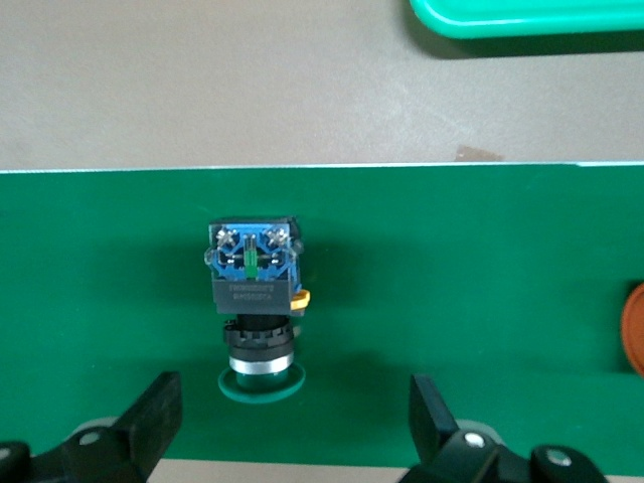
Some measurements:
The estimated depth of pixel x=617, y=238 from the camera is 17.1 centimetres.
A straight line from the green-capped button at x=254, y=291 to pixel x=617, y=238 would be 16.0 centimetres long.
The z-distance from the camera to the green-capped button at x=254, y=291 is 16.0 centimetres.
